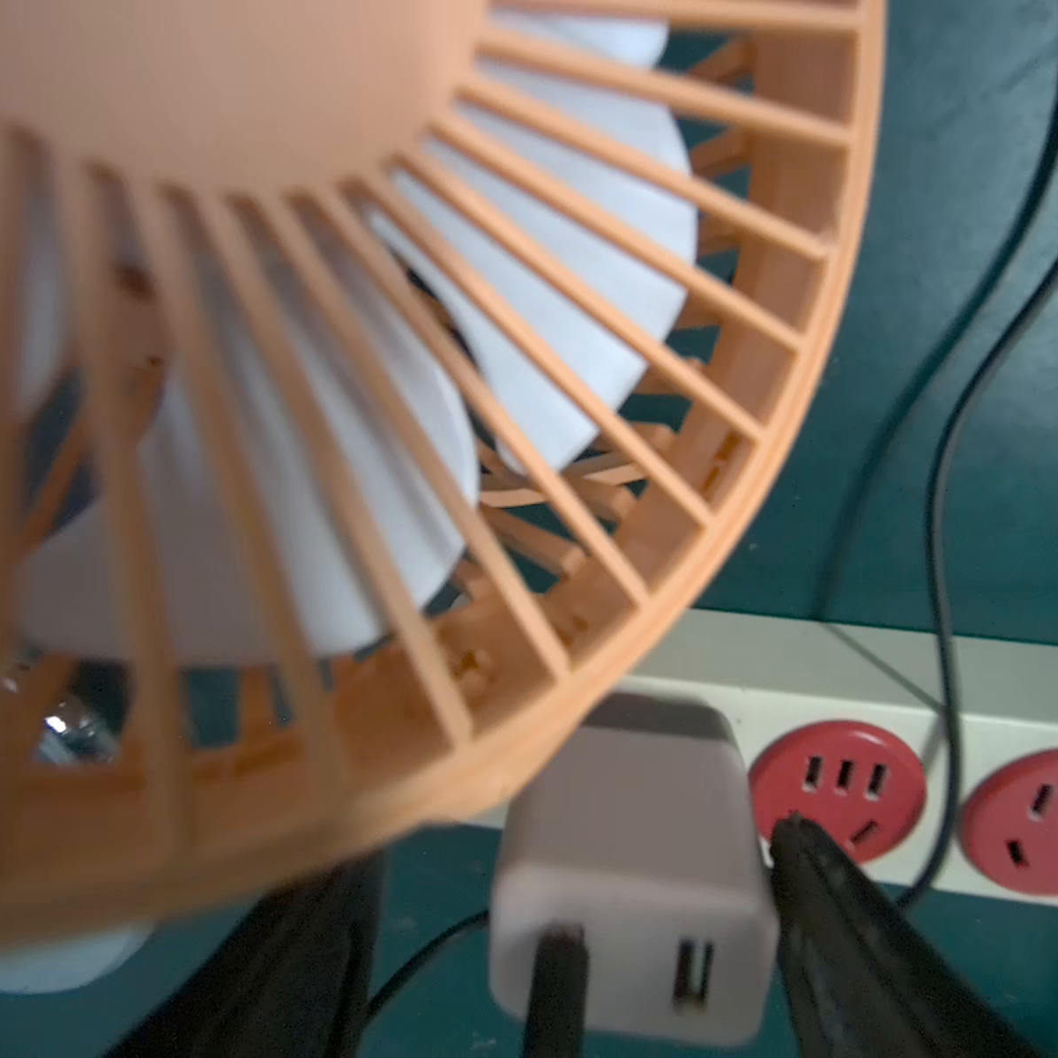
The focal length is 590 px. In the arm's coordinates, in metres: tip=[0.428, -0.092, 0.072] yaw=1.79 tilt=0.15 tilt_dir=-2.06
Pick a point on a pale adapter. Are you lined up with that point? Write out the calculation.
Pale adapter: at (629, 878)
Spot straight below the gripper: (579, 848)
Error right in the image ≈ 0.009 m
Error up in the image ≈ 0.007 m, after correcting for the viewing angle (in raw pixels, the point is below the landing spot)
Image right, in the arm's axes = (cos(yaw), sin(yaw)) = (cos(1.79), sin(1.79)) = (-0.217, 0.976)
Image up, in the arm's axes = (-sin(yaw), cos(yaw)) = (-0.976, -0.217)
Move = error right · image right + error up · image up = 0.009 · (-0.217, 0.976) + 0.007 · (-0.976, -0.217) = (-0.009, 0.007) m
New position = tip + move = (0.428, -0.092) + (-0.009, 0.007) = (0.419, -0.085) m
Distance to move = √((-0.009)² + 0.007²) = 0.011 m
Lined up (within 0.02 m)? 0.011 < 0.02, so yes
